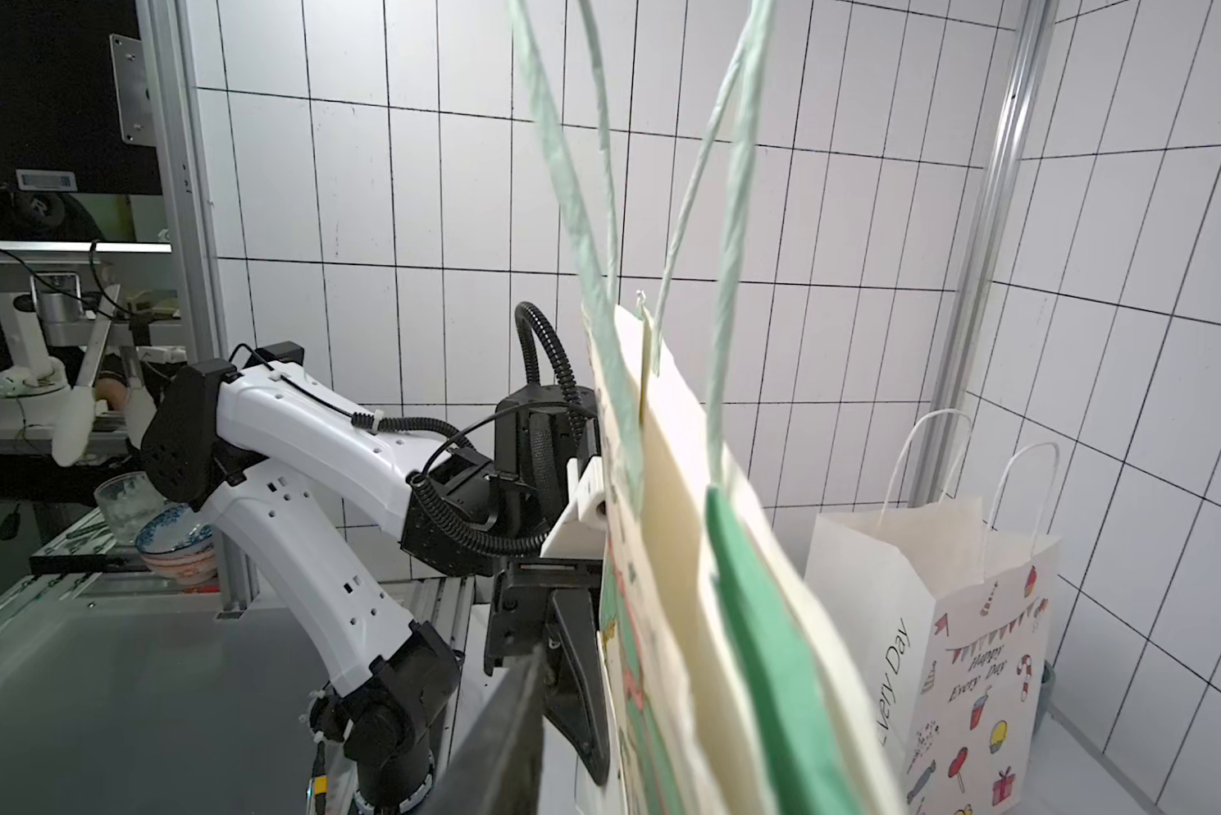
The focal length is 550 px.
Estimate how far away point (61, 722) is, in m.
0.546
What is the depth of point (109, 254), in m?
0.684
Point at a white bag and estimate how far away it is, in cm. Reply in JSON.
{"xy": [886, 591], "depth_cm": 45.9}
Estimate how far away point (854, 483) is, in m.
0.884
